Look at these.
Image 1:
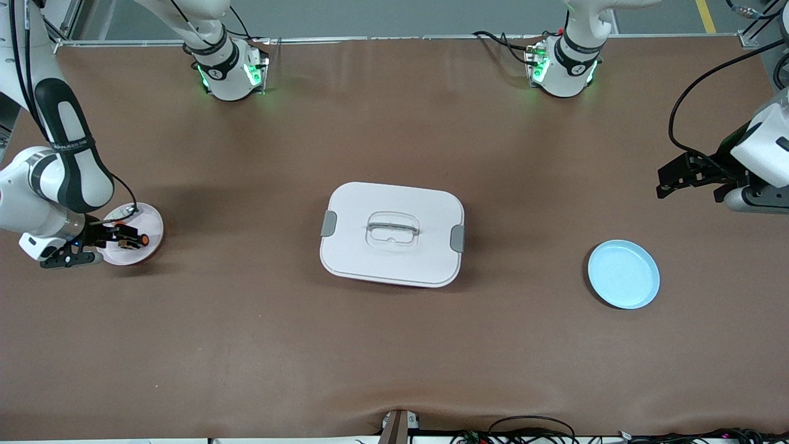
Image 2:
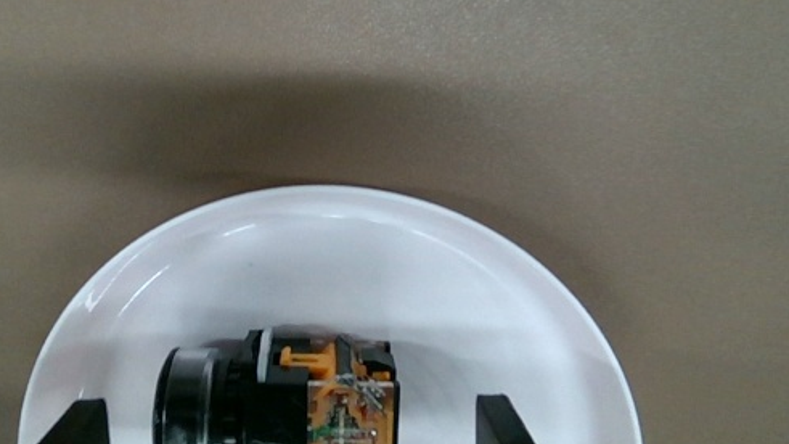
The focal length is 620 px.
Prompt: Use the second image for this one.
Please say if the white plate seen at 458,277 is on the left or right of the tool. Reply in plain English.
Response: To center on the white plate seen at 458,277, the arm must translate right.

